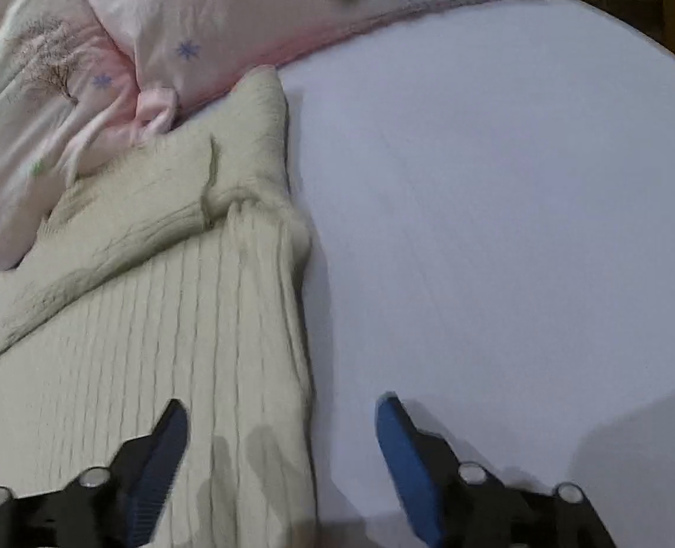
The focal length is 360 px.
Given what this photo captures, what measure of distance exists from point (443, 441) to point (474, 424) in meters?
0.036

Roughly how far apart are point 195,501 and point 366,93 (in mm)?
297

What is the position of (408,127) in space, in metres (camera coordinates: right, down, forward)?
(0.048, -0.096, 0.222)

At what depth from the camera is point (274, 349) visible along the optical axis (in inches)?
5.96

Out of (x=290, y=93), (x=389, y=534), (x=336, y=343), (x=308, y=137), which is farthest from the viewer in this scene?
(x=290, y=93)

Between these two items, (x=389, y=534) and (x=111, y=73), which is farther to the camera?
(x=111, y=73)

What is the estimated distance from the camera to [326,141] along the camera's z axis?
0.809ft

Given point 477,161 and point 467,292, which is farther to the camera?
point 477,161

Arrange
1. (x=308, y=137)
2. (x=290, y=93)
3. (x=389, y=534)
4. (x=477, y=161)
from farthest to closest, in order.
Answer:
1. (x=290, y=93)
2. (x=308, y=137)
3. (x=477, y=161)
4. (x=389, y=534)

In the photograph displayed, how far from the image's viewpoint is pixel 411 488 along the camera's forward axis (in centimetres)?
7.6

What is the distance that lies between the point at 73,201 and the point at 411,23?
461mm

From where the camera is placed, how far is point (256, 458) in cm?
12.6

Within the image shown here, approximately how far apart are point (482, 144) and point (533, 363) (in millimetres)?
131

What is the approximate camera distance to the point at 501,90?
0.216m

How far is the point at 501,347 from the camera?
0.125m

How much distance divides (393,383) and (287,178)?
160 millimetres

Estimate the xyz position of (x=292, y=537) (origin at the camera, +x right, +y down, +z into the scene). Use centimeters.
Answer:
(-1.3, 9.2, 10.2)

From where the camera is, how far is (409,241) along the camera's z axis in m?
0.170

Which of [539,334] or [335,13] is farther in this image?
[335,13]

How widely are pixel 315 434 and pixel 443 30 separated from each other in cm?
38.9

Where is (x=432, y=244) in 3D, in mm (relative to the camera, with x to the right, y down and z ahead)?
(44, -14, 164)

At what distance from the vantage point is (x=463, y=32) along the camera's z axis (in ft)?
0.968

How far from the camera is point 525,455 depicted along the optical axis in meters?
0.099
